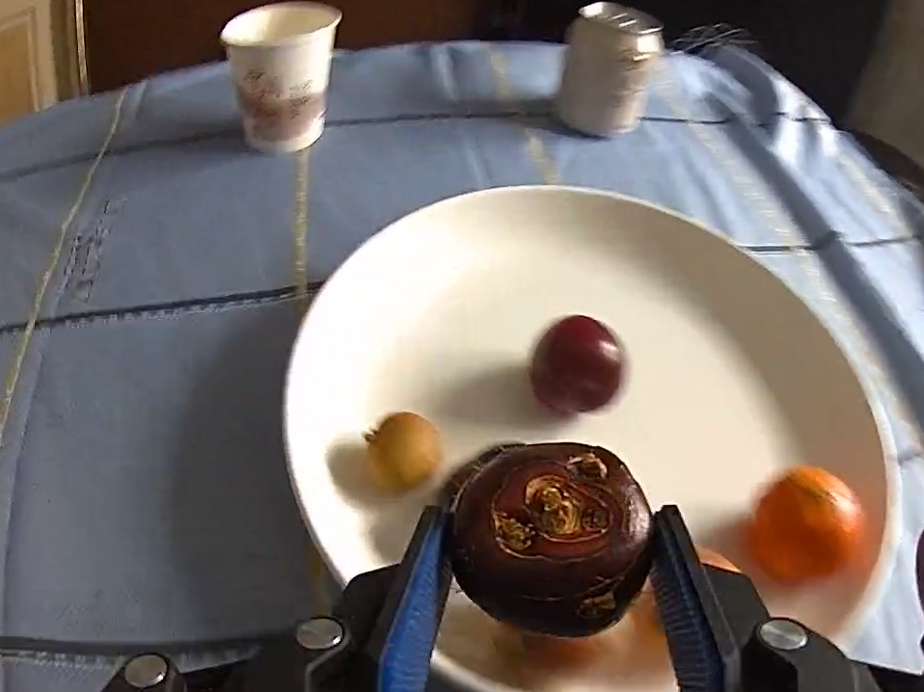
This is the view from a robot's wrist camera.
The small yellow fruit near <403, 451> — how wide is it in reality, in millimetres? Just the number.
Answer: 27
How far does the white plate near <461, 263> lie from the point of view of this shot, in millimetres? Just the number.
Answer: 277
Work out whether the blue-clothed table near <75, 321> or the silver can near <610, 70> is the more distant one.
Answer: silver can
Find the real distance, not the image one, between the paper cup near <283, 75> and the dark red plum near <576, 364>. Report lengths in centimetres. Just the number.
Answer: 25.1
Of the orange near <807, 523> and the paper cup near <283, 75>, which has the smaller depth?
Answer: orange
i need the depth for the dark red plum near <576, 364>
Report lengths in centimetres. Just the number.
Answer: 22.8
